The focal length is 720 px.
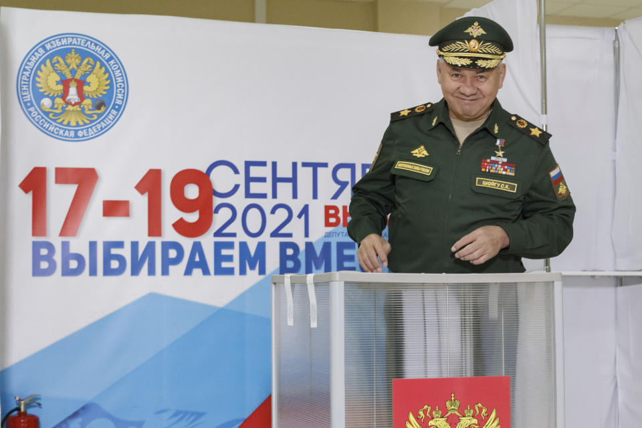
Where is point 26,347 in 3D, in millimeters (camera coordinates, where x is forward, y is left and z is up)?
(2781, 1145, -519)

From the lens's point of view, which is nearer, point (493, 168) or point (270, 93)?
point (493, 168)

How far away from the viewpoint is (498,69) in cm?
186

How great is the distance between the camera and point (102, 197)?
2.88m

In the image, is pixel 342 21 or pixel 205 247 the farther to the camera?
pixel 342 21

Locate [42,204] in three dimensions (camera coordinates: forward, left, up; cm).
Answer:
(282, 110, 4)

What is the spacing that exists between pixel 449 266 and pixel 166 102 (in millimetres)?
1607

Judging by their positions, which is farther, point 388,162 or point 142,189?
point 142,189

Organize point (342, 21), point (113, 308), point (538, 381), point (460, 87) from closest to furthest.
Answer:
point (538, 381), point (460, 87), point (113, 308), point (342, 21)

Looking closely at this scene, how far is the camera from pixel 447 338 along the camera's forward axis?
56.2 inches

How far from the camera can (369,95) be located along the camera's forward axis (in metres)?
3.14

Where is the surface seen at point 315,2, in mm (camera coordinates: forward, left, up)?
(6684, 47, 1978)

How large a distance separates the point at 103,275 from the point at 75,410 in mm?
537

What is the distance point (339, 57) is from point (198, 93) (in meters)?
0.63

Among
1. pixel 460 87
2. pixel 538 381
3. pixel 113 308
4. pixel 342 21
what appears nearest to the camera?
pixel 538 381

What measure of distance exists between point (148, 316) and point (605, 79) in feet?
7.74

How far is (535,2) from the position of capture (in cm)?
294

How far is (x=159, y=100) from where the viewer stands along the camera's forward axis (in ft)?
9.68

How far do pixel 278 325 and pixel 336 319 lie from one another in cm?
47

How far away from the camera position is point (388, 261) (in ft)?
6.64

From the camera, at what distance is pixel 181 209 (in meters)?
2.95

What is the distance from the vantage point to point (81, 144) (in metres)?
2.88

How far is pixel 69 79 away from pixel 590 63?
2.34 metres
